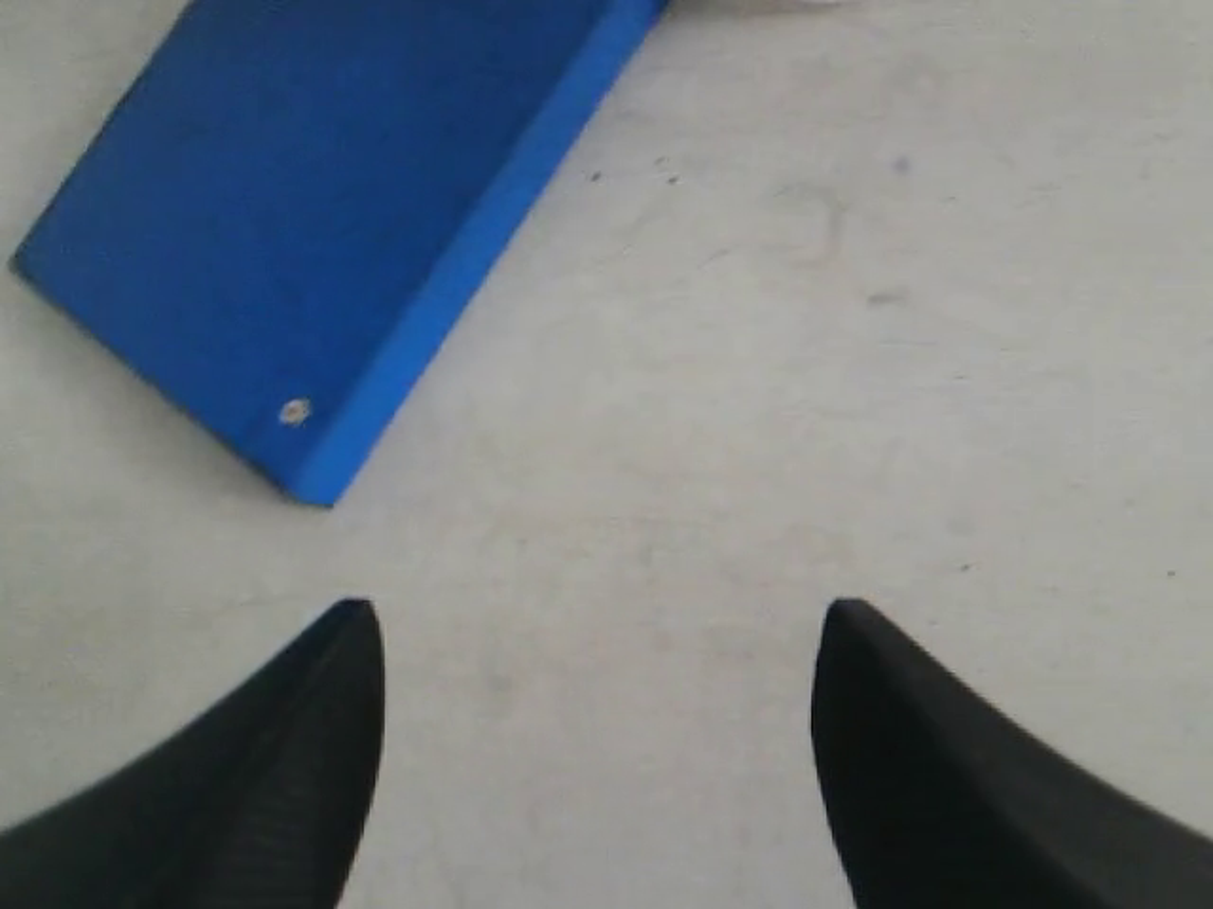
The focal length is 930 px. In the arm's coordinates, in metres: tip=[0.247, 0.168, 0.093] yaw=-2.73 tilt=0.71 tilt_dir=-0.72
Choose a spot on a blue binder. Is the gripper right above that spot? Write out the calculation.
Blue binder: at (275, 231)
Spot straight below the gripper: (745, 672)
Offset right in the picture ≈ -0.128 m
Offset up in the picture ≈ 0.120 m
Picture right, in the arm's axes = (cos(yaw), sin(yaw)) = (cos(-2.73), sin(-2.73)) = (-0.916, -0.400)
Picture up, in the arm's axes = (-sin(yaw), cos(yaw)) = (0.400, -0.916)
Move = offset right × picture right + offset up × picture up = -0.128 × (-0.916, -0.400) + 0.120 × (0.400, -0.916) = (0.165, -0.059) m
New position = tip + move = (0.247, 0.168) + (0.165, -0.059) = (0.412, 0.109) m
Length of the move = √(0.165² + (-0.059)²) = 0.175 m
Lined up (within 0.02 m)? 0.175 ≥ 0.02, so no
